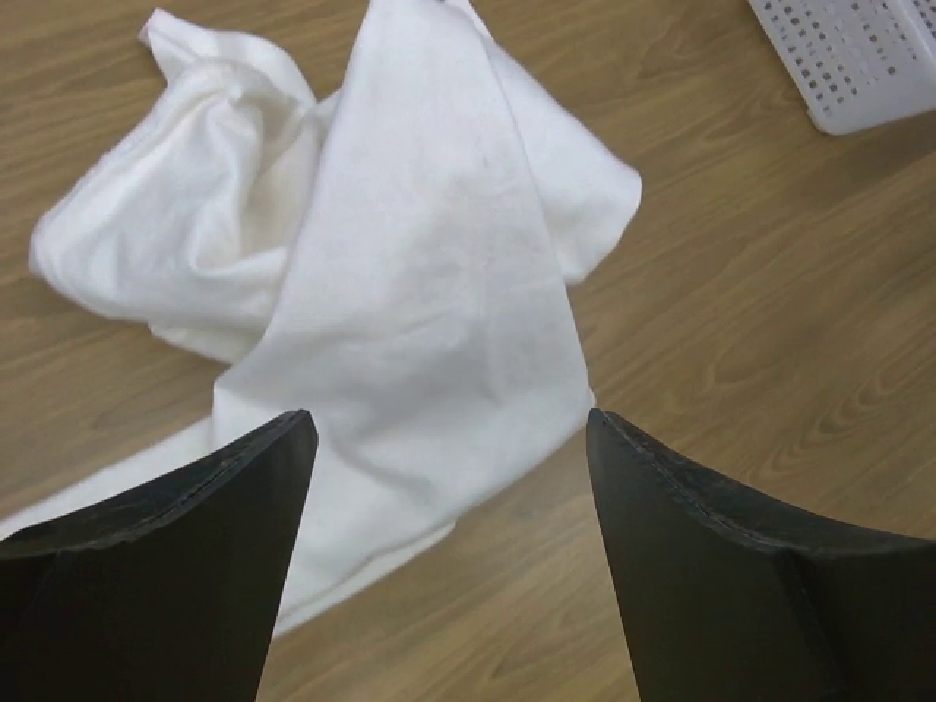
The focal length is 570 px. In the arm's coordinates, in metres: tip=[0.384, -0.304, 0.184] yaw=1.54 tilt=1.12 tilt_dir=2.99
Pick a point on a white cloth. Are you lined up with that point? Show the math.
White cloth: pixel (372, 247)
Going straight down, the gripper lands at: (395, 449)
Error right in the picture ~ -0.018 m
Error up in the picture ~ 0.069 m
Picture right, in the arm's axes = (cos(yaw), sin(yaw)) = (cos(1.54), sin(1.54)) = (0.031, 1.000)
Picture up, in the arm's axes = (-sin(yaw), cos(yaw)) = (-1.000, 0.031)
Move = error right * picture right + error up * picture up = -0.018 * (0.031, 1.000) + 0.069 * (-1.000, 0.031) = (-0.070, -0.016) m
Target = tip + move = (0.384, -0.304) + (-0.070, -0.016) = (0.314, -0.320) m
Length of the move = sqrt((-0.070)**2 + (-0.016)**2) = 0.072 m
Lined up (within 0.02 m)? 0.072 >= 0.02, so no
